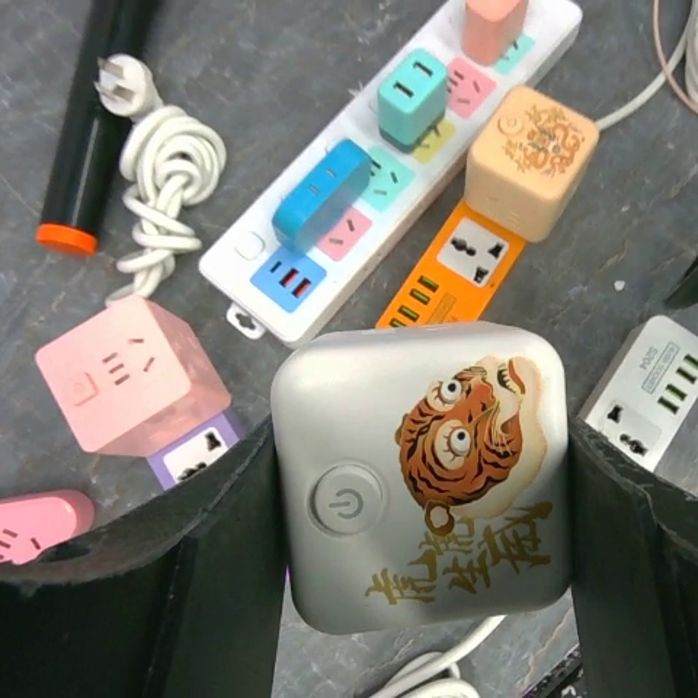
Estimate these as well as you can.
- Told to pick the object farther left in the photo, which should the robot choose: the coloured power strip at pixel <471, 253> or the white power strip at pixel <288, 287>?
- The white power strip.
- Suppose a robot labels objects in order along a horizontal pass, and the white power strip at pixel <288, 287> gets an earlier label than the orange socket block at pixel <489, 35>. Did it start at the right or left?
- Left.
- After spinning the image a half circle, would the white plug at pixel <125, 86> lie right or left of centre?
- Right.
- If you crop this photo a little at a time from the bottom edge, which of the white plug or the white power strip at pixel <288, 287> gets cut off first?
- The white power strip.
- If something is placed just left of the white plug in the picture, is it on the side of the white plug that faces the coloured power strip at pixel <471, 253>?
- No.
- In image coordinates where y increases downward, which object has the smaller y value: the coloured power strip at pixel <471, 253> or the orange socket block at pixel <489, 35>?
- The orange socket block.
